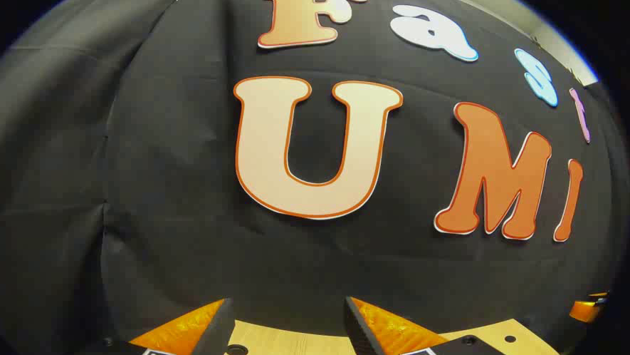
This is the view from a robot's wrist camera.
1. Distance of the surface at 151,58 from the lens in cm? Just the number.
44.7
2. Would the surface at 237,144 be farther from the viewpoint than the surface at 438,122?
yep
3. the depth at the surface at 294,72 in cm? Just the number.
47.5
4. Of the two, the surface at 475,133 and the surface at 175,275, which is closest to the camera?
surface at 475,133
